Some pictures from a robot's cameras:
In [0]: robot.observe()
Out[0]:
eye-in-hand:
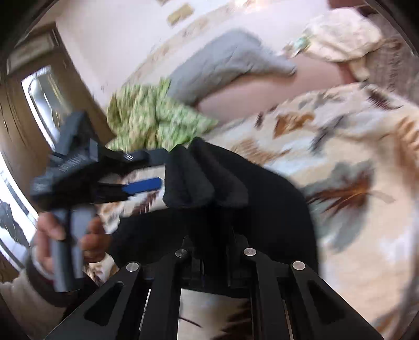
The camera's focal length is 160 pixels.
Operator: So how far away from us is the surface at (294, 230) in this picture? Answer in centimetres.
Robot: 15.0
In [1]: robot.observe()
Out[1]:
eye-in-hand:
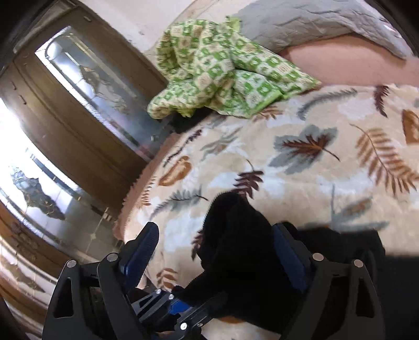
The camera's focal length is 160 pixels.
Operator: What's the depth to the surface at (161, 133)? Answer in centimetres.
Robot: 113.8
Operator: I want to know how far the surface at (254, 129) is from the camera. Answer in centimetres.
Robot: 40.4
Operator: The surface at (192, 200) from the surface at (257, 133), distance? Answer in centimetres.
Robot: 23.4
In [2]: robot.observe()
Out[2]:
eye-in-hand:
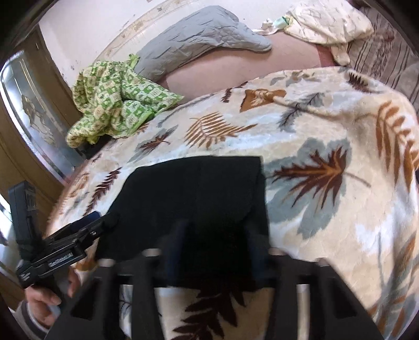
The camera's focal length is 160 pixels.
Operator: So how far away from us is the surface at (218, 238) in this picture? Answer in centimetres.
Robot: 12.8
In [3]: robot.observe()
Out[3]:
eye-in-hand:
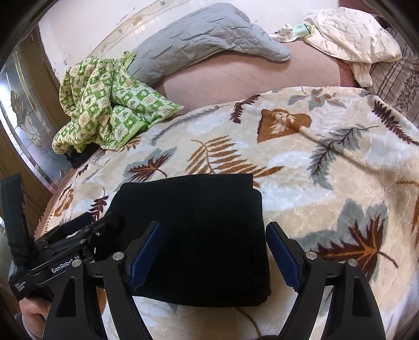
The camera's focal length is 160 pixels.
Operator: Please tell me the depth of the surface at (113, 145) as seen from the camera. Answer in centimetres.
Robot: 49.5
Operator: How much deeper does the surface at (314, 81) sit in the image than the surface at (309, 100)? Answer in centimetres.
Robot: 4.9
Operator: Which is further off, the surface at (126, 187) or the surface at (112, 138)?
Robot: surface at (112, 138)
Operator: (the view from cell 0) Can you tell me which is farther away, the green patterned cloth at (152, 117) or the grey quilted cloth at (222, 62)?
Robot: green patterned cloth
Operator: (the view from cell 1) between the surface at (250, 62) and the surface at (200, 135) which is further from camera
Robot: surface at (200, 135)
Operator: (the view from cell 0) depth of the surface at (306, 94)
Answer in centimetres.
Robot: 43.8
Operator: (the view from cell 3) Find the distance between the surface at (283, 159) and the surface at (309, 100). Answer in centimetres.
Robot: 22.9
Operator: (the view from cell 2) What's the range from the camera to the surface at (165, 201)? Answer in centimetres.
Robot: 16.8
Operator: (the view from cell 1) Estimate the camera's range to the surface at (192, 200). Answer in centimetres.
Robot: 37.6
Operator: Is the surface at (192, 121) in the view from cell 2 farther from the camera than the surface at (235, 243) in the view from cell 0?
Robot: yep
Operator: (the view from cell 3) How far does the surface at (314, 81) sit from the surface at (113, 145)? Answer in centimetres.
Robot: 71.9
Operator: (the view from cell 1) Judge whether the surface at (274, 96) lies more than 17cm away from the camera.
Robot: yep
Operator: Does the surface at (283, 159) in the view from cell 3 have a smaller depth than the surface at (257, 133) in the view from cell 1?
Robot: yep
